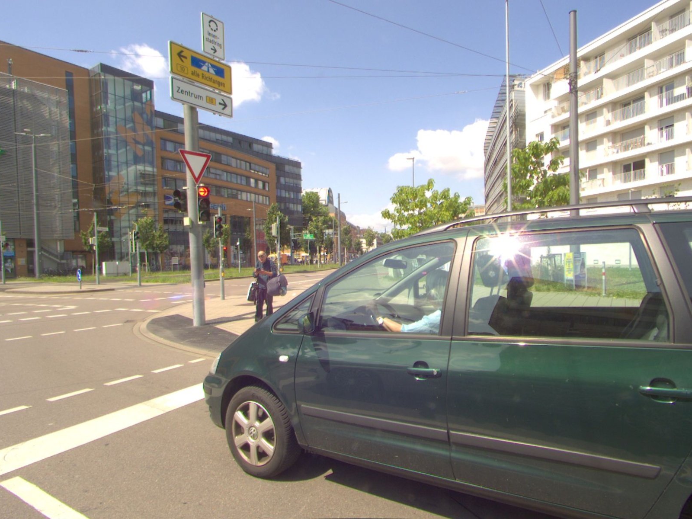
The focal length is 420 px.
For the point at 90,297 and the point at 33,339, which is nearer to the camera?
the point at 33,339

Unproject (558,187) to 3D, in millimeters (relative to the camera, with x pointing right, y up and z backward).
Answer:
(8414, 2726, -16559)

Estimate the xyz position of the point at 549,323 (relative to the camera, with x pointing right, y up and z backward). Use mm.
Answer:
(1668, -505, -3421)

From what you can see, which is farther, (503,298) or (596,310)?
(596,310)

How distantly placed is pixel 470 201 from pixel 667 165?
16747mm

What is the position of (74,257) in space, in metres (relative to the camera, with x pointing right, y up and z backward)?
(-36.68, 0.19, -58.62)

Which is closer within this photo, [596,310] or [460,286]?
[460,286]

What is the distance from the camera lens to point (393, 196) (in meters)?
26.2

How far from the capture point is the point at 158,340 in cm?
874

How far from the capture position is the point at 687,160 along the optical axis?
33260mm

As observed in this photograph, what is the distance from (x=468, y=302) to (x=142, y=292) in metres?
21.4

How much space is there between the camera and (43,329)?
33.2 feet

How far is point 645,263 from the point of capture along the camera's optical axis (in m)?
2.78

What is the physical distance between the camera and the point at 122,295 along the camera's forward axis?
19.2m

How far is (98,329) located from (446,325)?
934 cm

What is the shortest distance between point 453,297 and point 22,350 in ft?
27.4

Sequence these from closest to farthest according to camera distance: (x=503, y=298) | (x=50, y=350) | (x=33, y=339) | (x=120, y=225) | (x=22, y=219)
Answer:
(x=503, y=298) < (x=50, y=350) < (x=33, y=339) < (x=22, y=219) < (x=120, y=225)

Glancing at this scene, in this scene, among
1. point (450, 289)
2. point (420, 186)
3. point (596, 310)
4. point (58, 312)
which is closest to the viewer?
point (450, 289)

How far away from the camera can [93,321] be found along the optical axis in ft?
38.1

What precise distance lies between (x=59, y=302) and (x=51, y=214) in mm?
50717

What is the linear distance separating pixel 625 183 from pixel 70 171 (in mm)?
64965

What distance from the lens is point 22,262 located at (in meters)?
53.6

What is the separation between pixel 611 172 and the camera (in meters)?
40.2
